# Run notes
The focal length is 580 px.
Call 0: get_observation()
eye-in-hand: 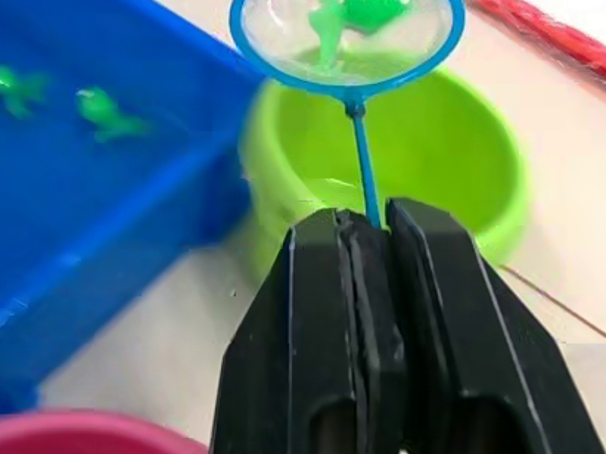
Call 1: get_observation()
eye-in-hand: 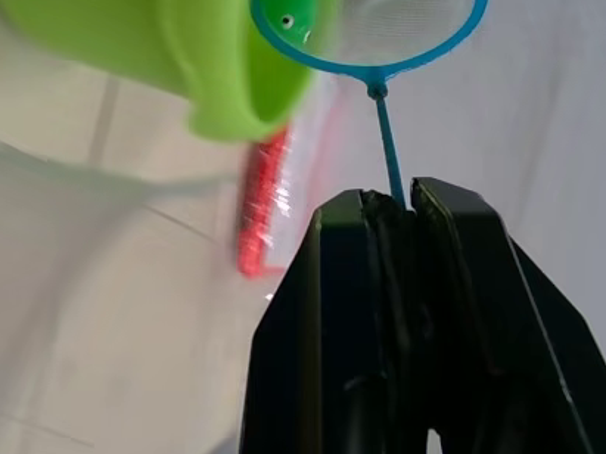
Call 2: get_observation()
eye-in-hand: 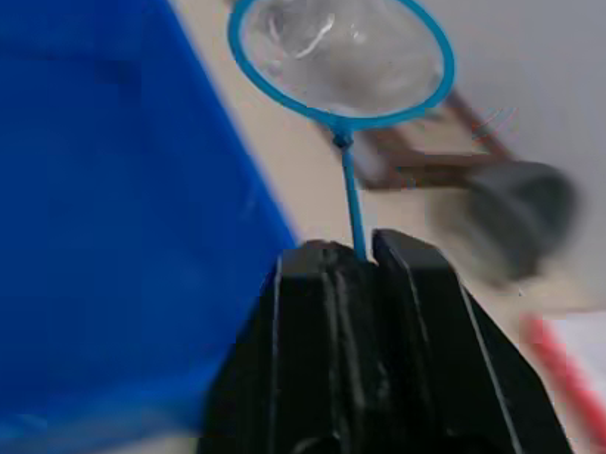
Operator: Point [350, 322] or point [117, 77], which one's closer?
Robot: point [350, 322]
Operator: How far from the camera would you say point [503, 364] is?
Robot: 6.4 cm
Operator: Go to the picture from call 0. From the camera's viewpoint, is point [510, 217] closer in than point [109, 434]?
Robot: no
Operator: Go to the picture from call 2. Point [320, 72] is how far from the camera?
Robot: 17.5 cm
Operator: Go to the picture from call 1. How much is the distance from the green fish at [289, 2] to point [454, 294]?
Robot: 12.9 cm
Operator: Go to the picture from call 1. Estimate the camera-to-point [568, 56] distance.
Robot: 63.6 cm
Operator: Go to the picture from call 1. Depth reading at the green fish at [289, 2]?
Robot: 16.7 cm
